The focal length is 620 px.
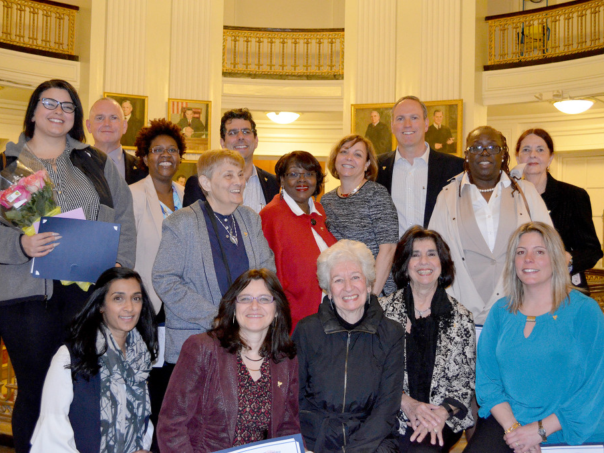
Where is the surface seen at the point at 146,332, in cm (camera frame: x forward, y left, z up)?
(339, 86, -58)

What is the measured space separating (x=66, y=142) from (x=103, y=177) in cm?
26

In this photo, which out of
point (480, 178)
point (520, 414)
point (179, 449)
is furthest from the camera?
point (480, 178)

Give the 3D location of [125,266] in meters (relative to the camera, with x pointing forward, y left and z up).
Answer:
(3.41, 0.98, -0.22)

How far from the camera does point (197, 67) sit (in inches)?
499

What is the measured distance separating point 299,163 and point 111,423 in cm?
192

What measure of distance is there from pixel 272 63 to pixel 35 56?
5.46 m

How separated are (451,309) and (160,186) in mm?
2105

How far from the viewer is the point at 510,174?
405 centimetres

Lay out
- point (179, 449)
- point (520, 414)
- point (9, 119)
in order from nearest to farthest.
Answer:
point (179, 449), point (520, 414), point (9, 119)

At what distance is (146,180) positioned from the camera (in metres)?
4.20

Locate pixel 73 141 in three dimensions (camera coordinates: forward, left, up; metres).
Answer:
(3.25, 1.21, 0.45)

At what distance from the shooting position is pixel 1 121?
49.0ft

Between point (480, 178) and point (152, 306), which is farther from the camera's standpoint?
point (480, 178)

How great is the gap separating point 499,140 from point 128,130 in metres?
9.27

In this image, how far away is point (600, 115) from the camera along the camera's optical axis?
14.5m

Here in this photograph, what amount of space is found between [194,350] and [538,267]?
6.10 ft

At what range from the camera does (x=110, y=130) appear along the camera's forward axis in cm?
489

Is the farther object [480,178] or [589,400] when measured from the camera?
[480,178]

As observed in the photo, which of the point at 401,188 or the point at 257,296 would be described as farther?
the point at 401,188

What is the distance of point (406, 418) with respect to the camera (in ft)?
11.1

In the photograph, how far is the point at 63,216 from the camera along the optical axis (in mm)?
3014

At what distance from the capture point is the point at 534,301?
3.42 m
